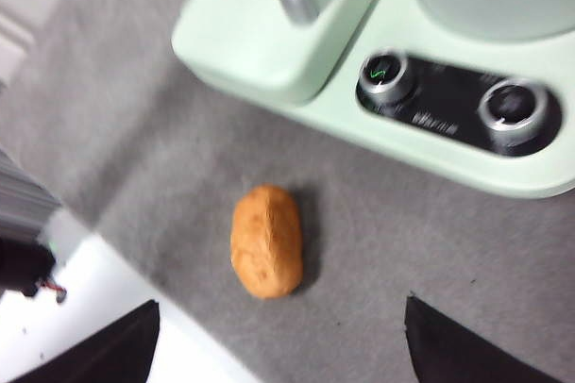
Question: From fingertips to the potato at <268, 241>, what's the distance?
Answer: Approx. 20.3 cm.

